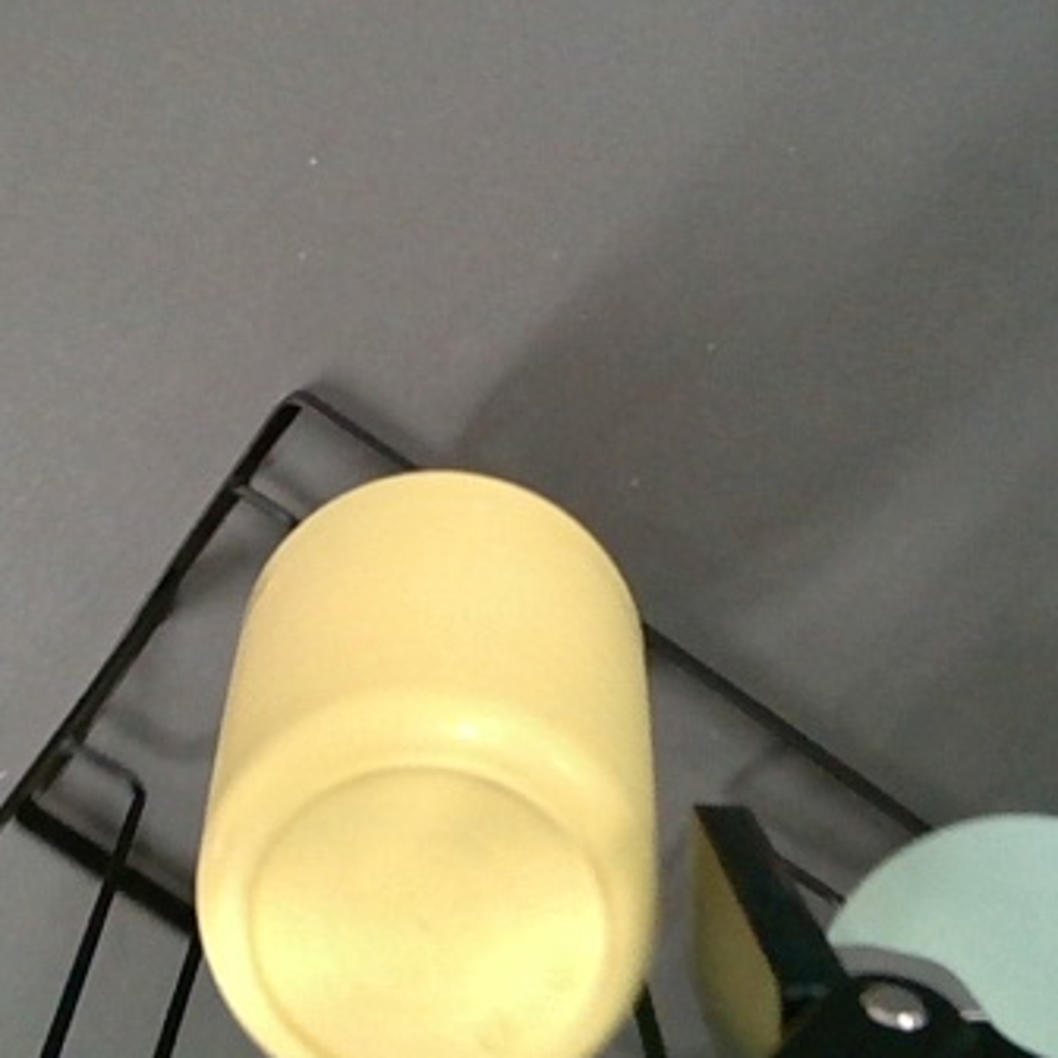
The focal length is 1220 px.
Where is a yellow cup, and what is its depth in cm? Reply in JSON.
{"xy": [429, 826], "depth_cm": 14.6}
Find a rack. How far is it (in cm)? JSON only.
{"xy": [108, 795], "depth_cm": 31.1}
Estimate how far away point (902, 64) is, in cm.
27.4
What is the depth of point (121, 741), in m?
0.31
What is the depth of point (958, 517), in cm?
29.0
